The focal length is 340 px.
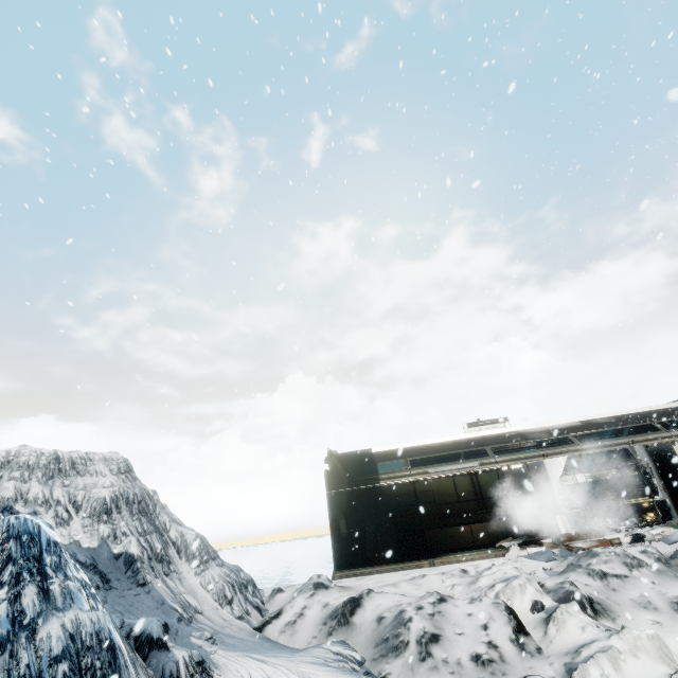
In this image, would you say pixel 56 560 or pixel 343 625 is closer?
pixel 56 560

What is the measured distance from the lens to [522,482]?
13.6m

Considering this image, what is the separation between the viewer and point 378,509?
13562mm

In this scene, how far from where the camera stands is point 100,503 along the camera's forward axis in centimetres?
855

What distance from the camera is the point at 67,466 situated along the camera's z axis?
9.14 metres

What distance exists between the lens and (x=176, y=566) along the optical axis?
8781mm

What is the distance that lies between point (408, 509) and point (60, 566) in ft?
37.1

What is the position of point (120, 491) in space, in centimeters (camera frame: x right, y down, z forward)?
(-589, 410, 913)

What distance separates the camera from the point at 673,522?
38.4 feet

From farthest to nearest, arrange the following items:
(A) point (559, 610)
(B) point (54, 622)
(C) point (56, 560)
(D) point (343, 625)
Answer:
1. (D) point (343, 625)
2. (A) point (559, 610)
3. (C) point (56, 560)
4. (B) point (54, 622)

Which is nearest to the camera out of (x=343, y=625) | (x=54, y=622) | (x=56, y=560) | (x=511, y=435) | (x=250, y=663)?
(x=54, y=622)

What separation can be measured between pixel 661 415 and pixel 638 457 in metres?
5.28

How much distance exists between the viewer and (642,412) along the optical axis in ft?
54.3

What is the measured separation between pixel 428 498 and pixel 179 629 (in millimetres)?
9638

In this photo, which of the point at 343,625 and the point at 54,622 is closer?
the point at 54,622

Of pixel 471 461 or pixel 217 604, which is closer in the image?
pixel 217 604

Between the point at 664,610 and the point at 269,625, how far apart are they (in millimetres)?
9090

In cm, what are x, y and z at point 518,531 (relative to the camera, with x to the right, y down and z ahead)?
(675, 722, 1273)

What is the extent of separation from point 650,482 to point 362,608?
40.8 feet

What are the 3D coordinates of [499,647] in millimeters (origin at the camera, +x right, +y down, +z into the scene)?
(3142, 6046, 6637)

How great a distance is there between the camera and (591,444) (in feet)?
46.6

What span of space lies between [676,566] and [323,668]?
9931mm

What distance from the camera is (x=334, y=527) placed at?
44.2ft
